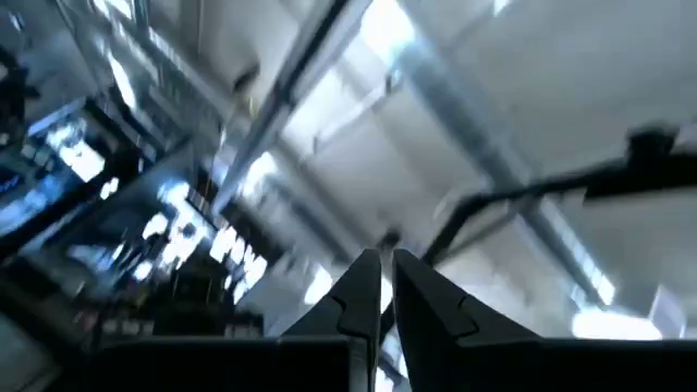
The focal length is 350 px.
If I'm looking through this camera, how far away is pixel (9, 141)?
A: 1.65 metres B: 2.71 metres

B

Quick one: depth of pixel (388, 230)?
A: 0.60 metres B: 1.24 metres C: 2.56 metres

C

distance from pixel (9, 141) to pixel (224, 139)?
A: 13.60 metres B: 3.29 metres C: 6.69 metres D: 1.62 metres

D

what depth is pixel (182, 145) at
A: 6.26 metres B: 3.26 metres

B

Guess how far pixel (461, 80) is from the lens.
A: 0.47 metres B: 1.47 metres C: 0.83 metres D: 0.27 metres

B

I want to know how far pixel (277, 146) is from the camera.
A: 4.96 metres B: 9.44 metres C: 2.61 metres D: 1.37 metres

C

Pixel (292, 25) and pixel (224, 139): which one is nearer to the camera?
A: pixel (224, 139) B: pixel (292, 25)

B

